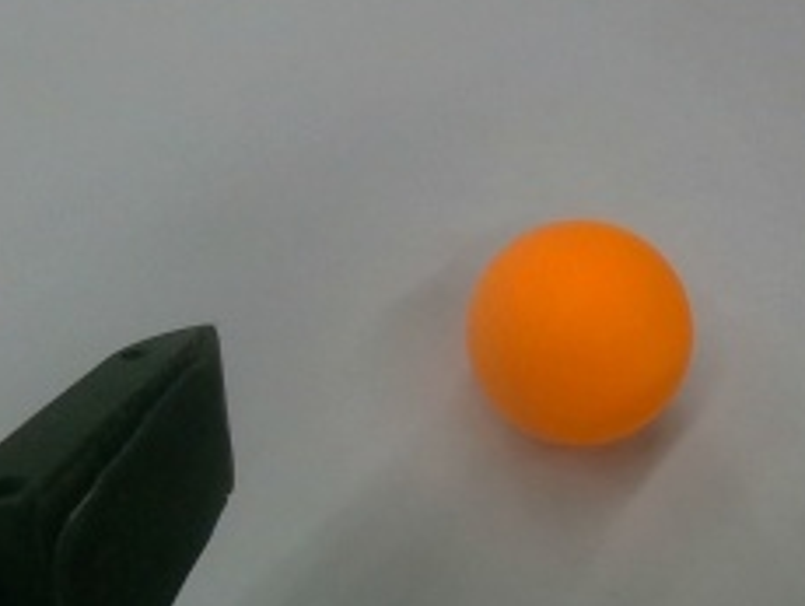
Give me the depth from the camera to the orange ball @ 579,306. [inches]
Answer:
About 4.8 inches
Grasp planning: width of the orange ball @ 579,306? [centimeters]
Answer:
About 3.7 centimeters
